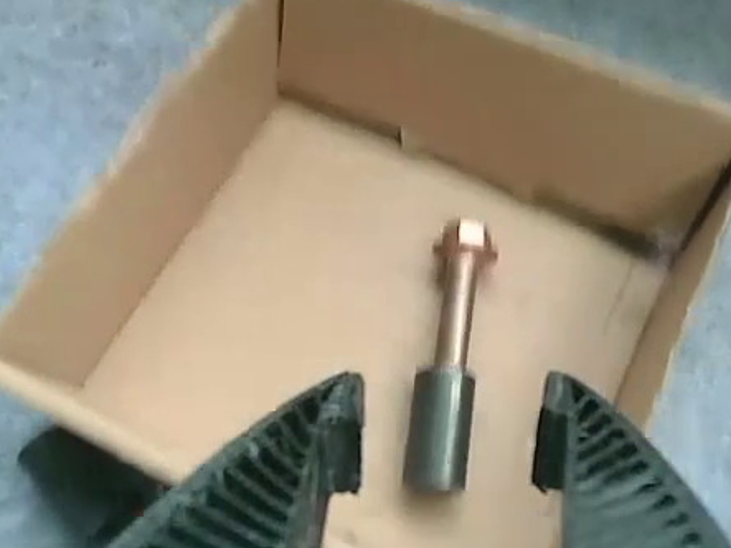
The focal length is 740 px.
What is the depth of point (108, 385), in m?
0.227
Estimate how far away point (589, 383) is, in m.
0.226
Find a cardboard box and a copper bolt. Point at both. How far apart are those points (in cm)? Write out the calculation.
Cardboard box: pixel (245, 259), depth: about 24.2 cm
Copper bolt: pixel (464, 248), depth: about 22.5 cm
Offset in the image plane: about 7.1 cm
Depth offset = 24.2 - 22.5 = 1.7 cm
Straight-line distance = sqrt(offset in the image plane^2 + depth offset^2) = sqrt(7.1^2 + 1.7^2) = 7.3 cm
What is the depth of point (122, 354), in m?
0.231
